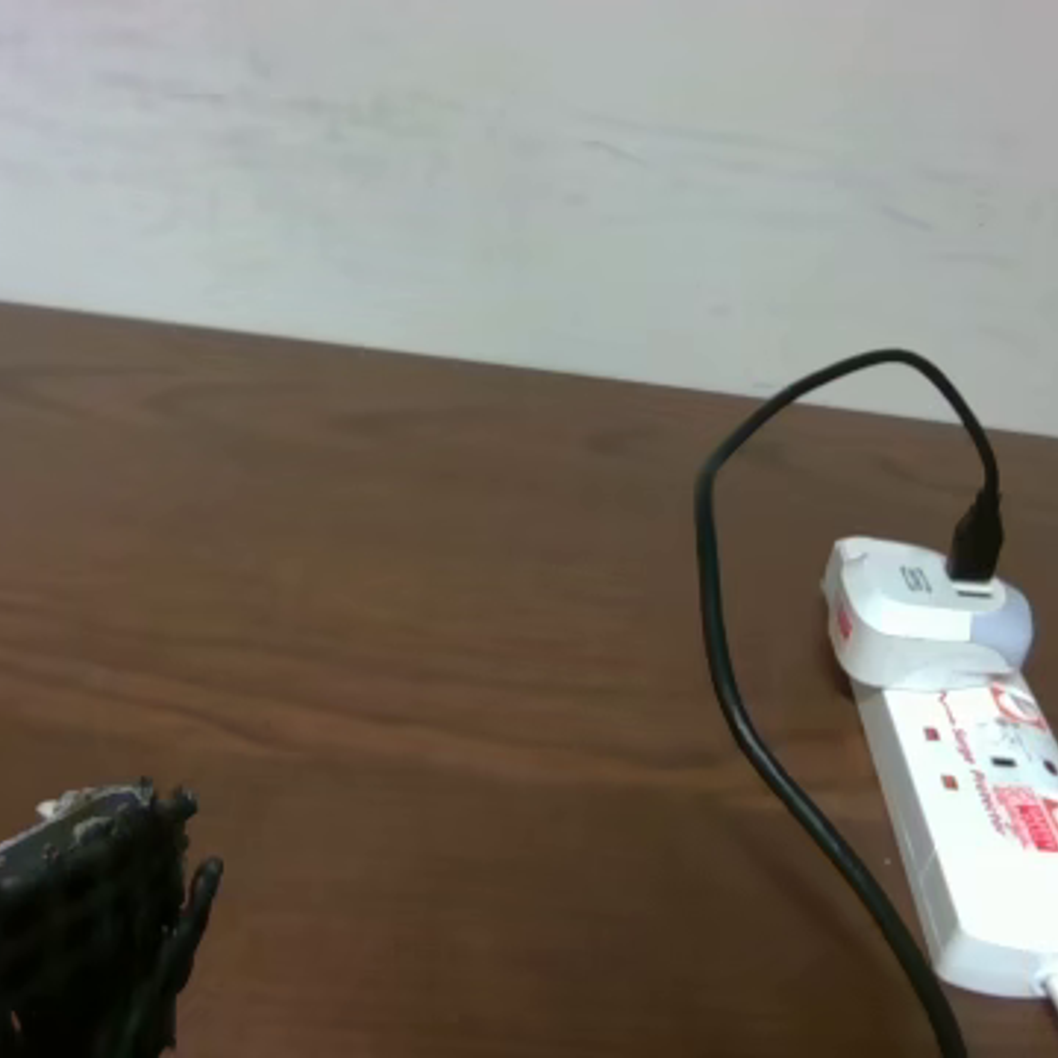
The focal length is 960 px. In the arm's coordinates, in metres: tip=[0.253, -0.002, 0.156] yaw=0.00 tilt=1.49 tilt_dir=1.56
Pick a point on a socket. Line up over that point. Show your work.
Socket: at (985, 809)
Going straight down, the gripper lands: below the picture
Offset right in the picture ≈ 0.124 m
Offset up in the picture ≈ 0.151 m
Picture right, in the arm's axes = (cos(yaw), sin(yaw)) = (cos(0.00), sin(0.00)) = (1.000, 0.000)
Picture up, in the arm's axes = (-sin(yaw), cos(yaw)) = (0.000, 1.000)
Move = offset right * picture right + offset up * picture up = 0.124 * (1.000, 0.000) + 0.151 * (0.000, 1.000) = (0.124, 0.151) m
Target = tip + move = (0.253, -0.002) + (0.124, 0.151) = (0.377, 0.149) m
Length of the move = sqrt(0.124^2 + 0.151^2) = 0.195 m
Lined up to begin with (within 0.02 m)? 0.195 >= 0.02, so no
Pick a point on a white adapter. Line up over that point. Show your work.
White adapter: at (912, 601)
Going straight down, the gripper lands: below the picture
Offset right in the picture ≈ 0.108 m
Offset up in the picture ≈ 0.218 m
Picture right, in the arm's axes = (cos(yaw), sin(yaw)) = (cos(0.00), sin(0.00)) = (1.000, 0.000)
Picture up, in the arm's axes = (-sin(yaw), cos(yaw)) = (0.000, 1.000)
Move = offset right * picture right + offset up * picture up = 0.108 * (1.000, 0.000) + 0.218 * (0.000, 1.000) = (0.108, 0.218) m
Target = tip + move = (0.253, -0.002) + (0.108, 0.218) = (0.361, 0.216) m
Length of the move = sqrt(0.108^2 + 0.218^2) = 0.243 m
Lined up to begin with (within 0.02 m)? 0.243 >= 0.02, so no
